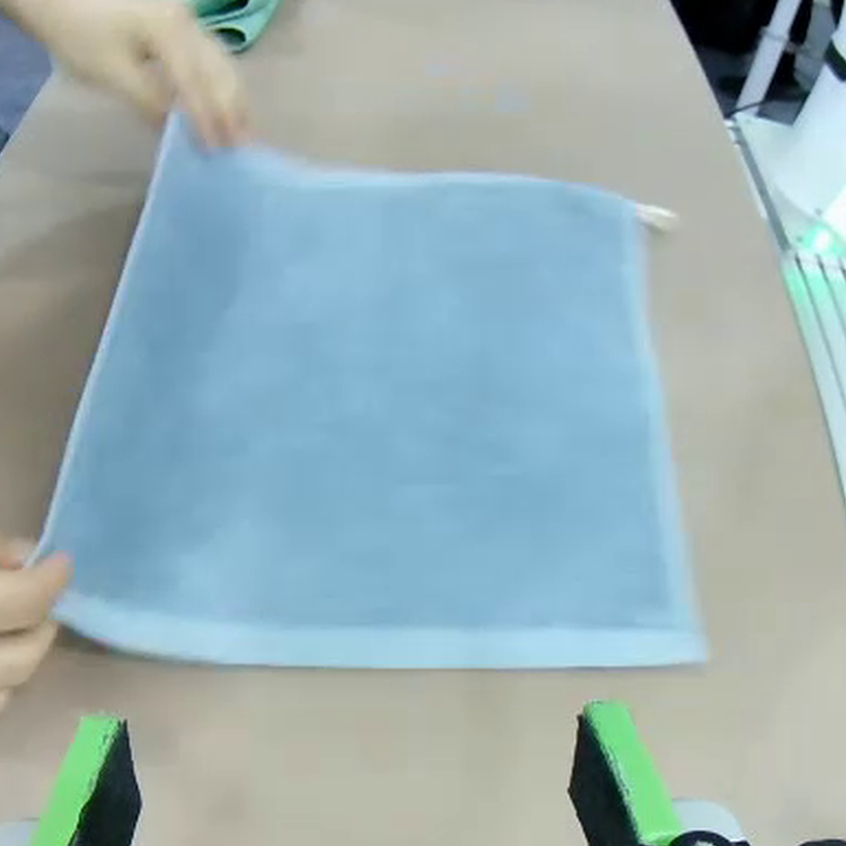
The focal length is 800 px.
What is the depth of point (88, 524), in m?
0.396
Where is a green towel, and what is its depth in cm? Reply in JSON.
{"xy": [235, 3], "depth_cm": 61.8}
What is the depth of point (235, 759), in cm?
34.6
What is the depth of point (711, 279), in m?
0.487
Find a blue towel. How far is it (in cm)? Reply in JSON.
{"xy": [367, 441], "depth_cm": 42.3}
